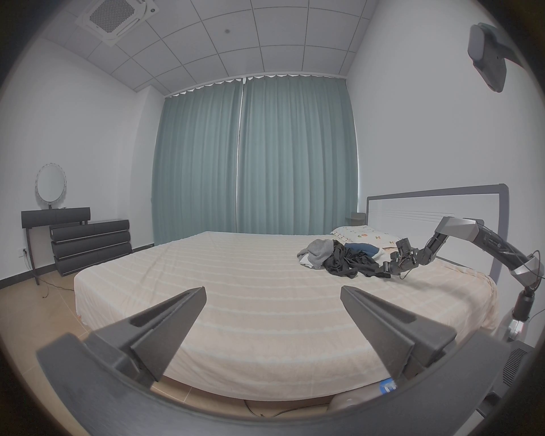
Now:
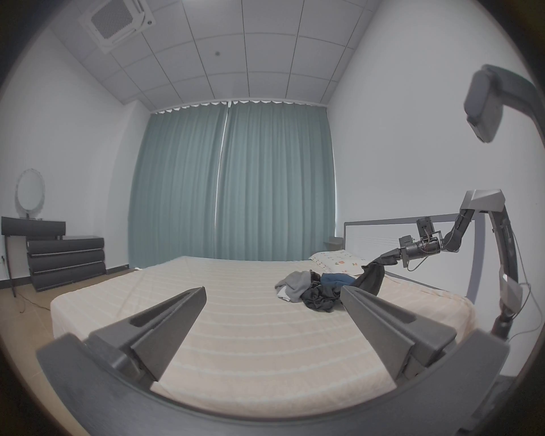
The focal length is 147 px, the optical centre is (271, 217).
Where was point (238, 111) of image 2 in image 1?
[254, 87]
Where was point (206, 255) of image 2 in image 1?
[228, 230]
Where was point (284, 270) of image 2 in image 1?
[306, 242]
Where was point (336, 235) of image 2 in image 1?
[359, 210]
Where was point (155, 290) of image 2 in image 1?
[180, 258]
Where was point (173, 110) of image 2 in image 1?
[187, 92]
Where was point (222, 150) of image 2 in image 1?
[240, 127]
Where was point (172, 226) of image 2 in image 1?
[194, 204]
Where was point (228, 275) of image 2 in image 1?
[251, 245]
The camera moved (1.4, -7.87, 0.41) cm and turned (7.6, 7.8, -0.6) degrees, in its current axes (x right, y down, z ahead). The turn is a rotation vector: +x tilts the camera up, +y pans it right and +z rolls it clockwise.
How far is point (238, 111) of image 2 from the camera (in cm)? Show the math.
Same point in image 1: (254, 87)
Lens distortion: too large to triangulate
Depth by eye ≈ 206.7 cm
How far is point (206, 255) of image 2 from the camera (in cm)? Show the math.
Same point in image 1: (228, 230)
Lens distortion: small
Without the rotation = (228, 230) rotated by (-7.6, -7.8, 0.6) degrees = (204, 251)
Disparity in y = 251 − 255 = -4 px, too small to triangulate
Depth by eye ≈ 189.3 cm
